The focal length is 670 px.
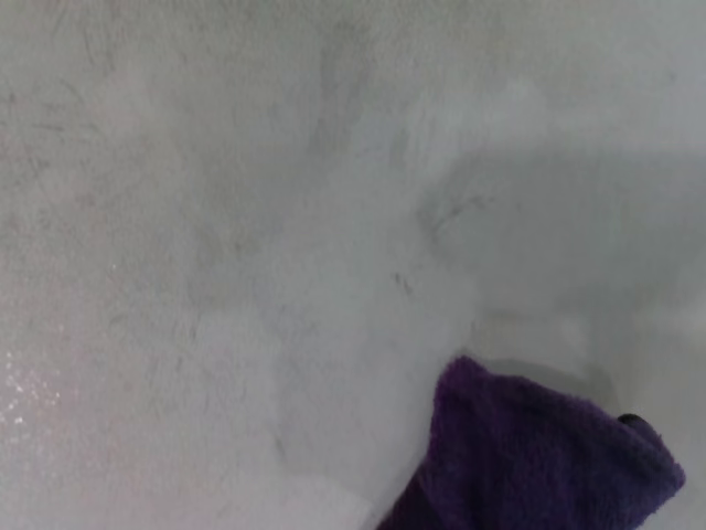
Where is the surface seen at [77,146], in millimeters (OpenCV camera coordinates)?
(-76, -32, 181)

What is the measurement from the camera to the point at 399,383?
203 mm

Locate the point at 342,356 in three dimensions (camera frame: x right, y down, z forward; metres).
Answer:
(-0.005, 0.027, 0.199)

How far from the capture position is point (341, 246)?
198 mm

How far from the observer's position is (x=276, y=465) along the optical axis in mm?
195

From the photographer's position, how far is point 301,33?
19.2 centimetres

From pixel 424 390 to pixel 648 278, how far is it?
0.274ft

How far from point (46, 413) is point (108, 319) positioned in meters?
0.030

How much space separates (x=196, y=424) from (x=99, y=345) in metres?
0.035

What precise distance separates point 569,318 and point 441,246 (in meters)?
0.049

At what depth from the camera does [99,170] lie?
0.183 m

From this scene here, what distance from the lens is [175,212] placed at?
0.614 ft

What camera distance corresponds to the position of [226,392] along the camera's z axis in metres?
0.192

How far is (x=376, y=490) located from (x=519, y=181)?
0.104m

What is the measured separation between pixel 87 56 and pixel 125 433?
0.338 ft

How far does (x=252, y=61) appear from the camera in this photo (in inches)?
7.47

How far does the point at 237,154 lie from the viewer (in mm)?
190

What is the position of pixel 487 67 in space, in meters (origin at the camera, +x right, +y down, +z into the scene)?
(0.039, -0.062, 0.208)
